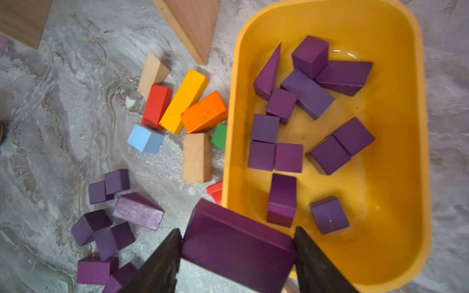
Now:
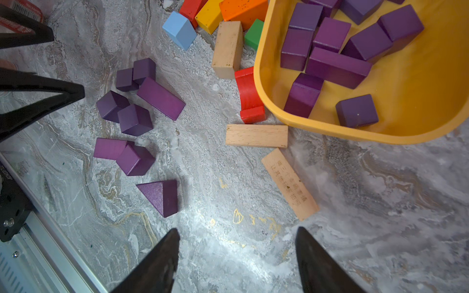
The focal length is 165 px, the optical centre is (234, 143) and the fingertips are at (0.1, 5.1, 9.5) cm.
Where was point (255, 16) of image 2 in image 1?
[218, 122]
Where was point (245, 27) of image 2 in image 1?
[209, 131]
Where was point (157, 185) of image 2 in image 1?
out of view
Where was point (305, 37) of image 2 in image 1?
[268, 150]
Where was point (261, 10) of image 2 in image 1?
[223, 117]
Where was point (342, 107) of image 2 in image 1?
[314, 215]
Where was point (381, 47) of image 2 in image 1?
[342, 161]
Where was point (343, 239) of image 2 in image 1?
out of view
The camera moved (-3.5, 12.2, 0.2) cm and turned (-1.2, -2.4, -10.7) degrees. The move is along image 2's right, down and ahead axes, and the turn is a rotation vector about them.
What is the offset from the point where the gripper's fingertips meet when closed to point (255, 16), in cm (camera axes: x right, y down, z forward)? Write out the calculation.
In image 1: (218, 122)
Lens distortion: small, but non-square pixels can throw off triangulation
Depth ≈ 22.2 cm
Right of the camera ≈ 2.8 cm
Down from the camera ≈ -16.0 cm
From the fingertips = (right, down, depth) − fingertips = (2.8, -16.0, 22.2) − (0.1, 5.1, 9.5) = (2.7, -21.1, 12.7) cm
Between the fingers? no
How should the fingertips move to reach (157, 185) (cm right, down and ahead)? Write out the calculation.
In image 1: out of view, so can't triangulate
Depth ≈ 20.4 cm
Right of the camera ≈ -9.5 cm
Down from the camera ≈ 4.8 cm
From the fingertips = (right, down, depth) − fingertips = (-9.5, 4.8, 20.4) − (0.1, 5.1, 9.5) = (-9.6, -0.3, 10.9) cm
Between the fingers? no
